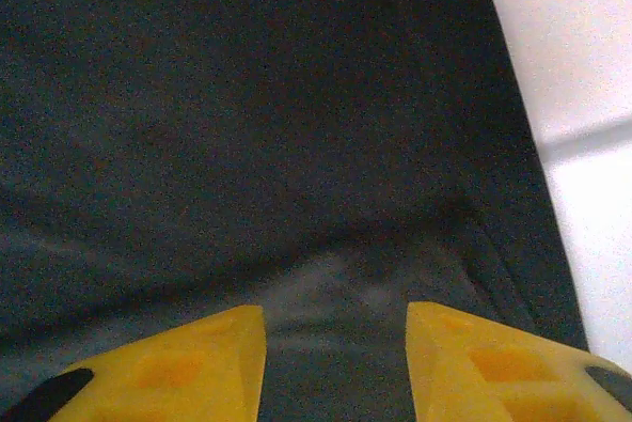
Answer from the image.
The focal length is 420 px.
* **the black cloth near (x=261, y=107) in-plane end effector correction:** Left by 0.023 m and up by 0.031 m.
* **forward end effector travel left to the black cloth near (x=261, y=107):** 0.058 m.
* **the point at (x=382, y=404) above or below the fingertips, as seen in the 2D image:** Below.
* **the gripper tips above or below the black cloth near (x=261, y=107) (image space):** Below.
